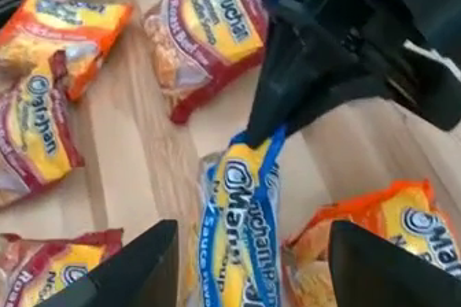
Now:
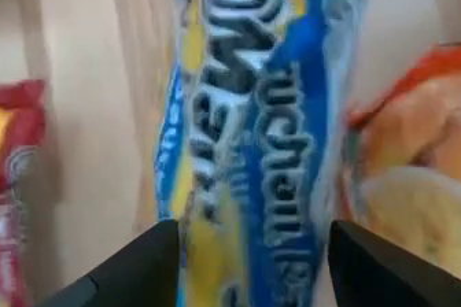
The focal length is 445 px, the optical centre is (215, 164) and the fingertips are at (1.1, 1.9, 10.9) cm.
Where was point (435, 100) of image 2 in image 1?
[324, 230]
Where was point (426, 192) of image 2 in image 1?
[324, 273]
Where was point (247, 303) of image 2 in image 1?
[256, 293]
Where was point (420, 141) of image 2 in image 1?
[319, 249]
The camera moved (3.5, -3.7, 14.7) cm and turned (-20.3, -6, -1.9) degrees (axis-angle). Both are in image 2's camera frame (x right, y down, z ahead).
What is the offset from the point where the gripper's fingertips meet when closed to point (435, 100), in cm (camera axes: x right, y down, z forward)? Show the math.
In image 1: (324, 230)
Lens distortion: small
Without the rotation = (324, 230) rotated by (20.3, 6, 1.9) degrees = (377, 75)
Shift in x = 377 − 435 = -58 px
Pixels from centre = 377 − 215 = 162 px
Depth = (focal length × move right − pixels from centre × move ahead) ÷ shift = (445 × 3.5 − 162 × 14.7) ÷ (-58) = (1557.5 − 2381.4) ÷ (-58) = -823.9 ÷ (-58) = 14.2 cm
Right of the camera = (x − centre x) × depth ÷ focal length = (435 − 215) × 14.2 ÷ 445 = 7.0 cm
Down from the camera = (y − centre y) × depth ÷ focal length = (100 − 164) × 14.2 ÷ 445 = -2.0 cm
Offset = (right, down, depth) − fingertips = (7.0, -2.0, 14.2) − (1.1, 1.9, 10.9) = (5.9, -3.9, 3.3) cm
Would the fingertips close on that exact spot? no
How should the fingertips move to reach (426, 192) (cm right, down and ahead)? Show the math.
In image 1: (324, 273)
Lens distortion: small
Without the rotation = (324, 273) rotated by (20.3, 6, 1.9) degrees = (371, 118)
Shift in y = 118 − 192 = -74 px
Pixels from centre = 118 − 164 = -46 px
Depth = (focal length × move down − pixels from centre × move ahead) ÷ shift = (445 × (-3.7) − (-46) × 14.7) ÷ (-74) = (-1646.5 − (-676.2)) ÷ (-74) = -970.3 ÷ (-74) = 13.1 cm
Right of the camera = (x − centre x) × depth ÷ focal length = (426 − 215) × 13.1 ÷ 445 = 6.2 cm
Down from the camera = (y − centre y) × depth ÷ focal length = (192 − 164) × 13.1 ÷ 445 = 0.8 cm
Offset = (right, down, depth) − fingertips = (6.2, 0.8, 13.1) − (1.1, 1.9, 10.9) = (5.1, -1.1, 2.2) cm
Would the fingertips close on that exact spot? no
